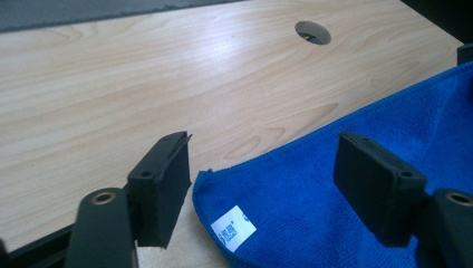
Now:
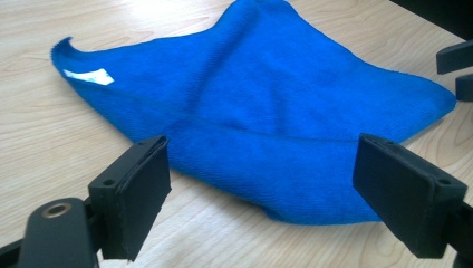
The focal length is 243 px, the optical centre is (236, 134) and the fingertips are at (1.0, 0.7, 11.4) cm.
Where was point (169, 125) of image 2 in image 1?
out of view
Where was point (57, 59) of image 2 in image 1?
[197, 201]
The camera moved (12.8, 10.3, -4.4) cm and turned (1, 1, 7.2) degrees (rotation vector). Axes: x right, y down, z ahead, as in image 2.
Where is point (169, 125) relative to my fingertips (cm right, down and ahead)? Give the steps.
Match in image 1: out of view, so can't triangulate
Depth: about 17.0 cm
Right of the camera = (x - centre x) * depth / focal length = (169 - 236) * 17.0 / 243 = -4.7 cm
Down from the camera = (y - centre y) * depth / focal length = (125 - 134) * 17.0 / 243 = -0.6 cm
Offset = (right, down, depth) - fingertips = (-4.7, -0.6, 17.0) - (1.0, 0.7, 11.4) = (-5.7, -1.3, 5.6) cm
Between the fingers? no
